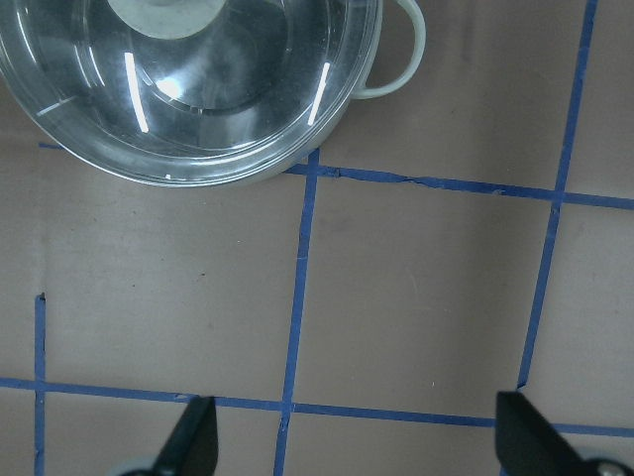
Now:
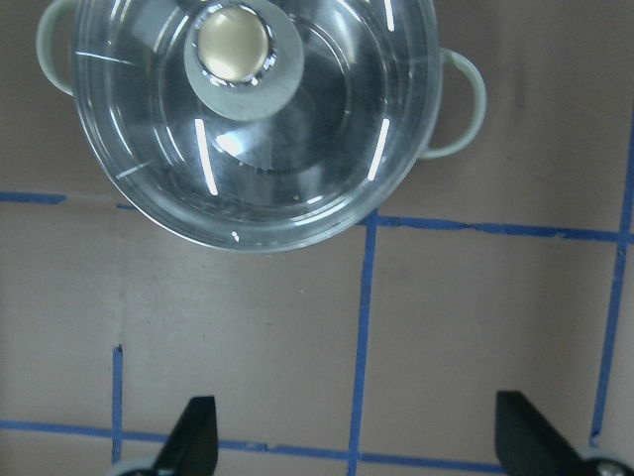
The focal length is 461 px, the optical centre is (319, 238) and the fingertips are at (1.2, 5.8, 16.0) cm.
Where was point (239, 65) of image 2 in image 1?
out of view
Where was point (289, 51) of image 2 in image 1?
out of view
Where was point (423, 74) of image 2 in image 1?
[362, 5]
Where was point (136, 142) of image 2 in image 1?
[51, 64]
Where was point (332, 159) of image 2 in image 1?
[271, 100]
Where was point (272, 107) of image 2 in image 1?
[196, 26]
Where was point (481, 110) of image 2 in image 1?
[420, 49]
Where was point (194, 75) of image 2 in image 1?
out of view
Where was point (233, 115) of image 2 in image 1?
[152, 32]
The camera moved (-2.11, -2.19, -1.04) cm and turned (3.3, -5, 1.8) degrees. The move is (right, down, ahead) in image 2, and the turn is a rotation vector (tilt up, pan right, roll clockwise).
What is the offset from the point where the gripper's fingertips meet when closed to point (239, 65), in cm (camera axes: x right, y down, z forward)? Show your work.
Same point in image 1: out of view, so can't triangulate
Estimated depth ≈ 24.1 cm
Right of the camera = (x − centre x) × depth / focal length = (239 − 319) × 24.1 / 461 = -4.2 cm
Down from the camera = (y − centre y) × depth / focal length = (65 − 238) × 24.1 / 461 = -9.0 cm
From the fingertips = (right, down, depth) − fingertips = (-4.2, -9.0, 24.1) − (1.2, 5.8, 16.0) = (-5.4, -14.8, 8.1) cm
If I closed now, would that point be between the fingertips? no
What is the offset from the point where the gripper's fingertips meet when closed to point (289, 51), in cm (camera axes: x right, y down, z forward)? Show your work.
Same point in image 1: out of view, so can't triangulate
Estimated depth ≈ 26.4 cm
Right of the camera = (x − centre x) × depth / focal length = (289 − 319) × 26.4 / 461 = -1.7 cm
Down from the camera = (y − centre y) × depth / focal length = (51 − 238) × 26.4 / 461 = -10.7 cm
From the fingertips = (right, down, depth) − fingertips = (-1.7, -10.7, 26.4) − (1.2, 5.8, 16.0) = (-2.9, -16.5, 10.4) cm
If I closed now, would that point be between the fingertips? no
